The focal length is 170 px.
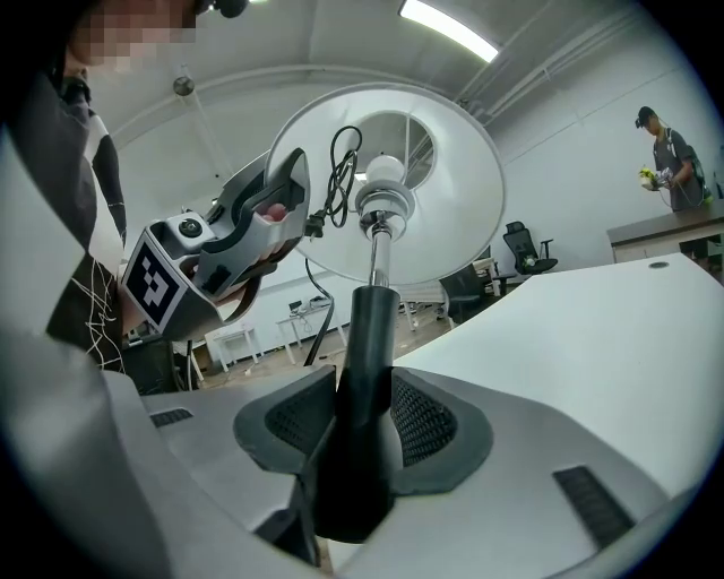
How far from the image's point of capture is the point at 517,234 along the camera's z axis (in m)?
2.047

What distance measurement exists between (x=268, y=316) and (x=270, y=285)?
714 millimetres

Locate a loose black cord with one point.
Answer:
[336, 170]

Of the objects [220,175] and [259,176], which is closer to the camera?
[259,176]

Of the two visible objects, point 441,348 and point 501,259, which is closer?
point 441,348

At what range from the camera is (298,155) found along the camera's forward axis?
0.402 feet

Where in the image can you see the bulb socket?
[386,201]

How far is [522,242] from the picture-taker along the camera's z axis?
200.9cm

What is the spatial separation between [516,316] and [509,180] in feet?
10.312

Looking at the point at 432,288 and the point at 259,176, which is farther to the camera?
the point at 432,288

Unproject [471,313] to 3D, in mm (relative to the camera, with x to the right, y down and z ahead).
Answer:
(810, 222, 1176)

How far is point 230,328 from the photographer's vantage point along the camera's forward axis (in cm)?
322.2

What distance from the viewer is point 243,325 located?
3.341 m

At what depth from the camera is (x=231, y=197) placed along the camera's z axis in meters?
0.124

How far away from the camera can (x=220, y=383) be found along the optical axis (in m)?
2.238

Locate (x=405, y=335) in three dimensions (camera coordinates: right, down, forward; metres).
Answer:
(0.615, 0.766, 2.495)

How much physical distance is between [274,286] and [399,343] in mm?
3075

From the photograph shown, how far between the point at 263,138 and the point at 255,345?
4.080 m

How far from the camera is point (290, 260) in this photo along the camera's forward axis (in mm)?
3884
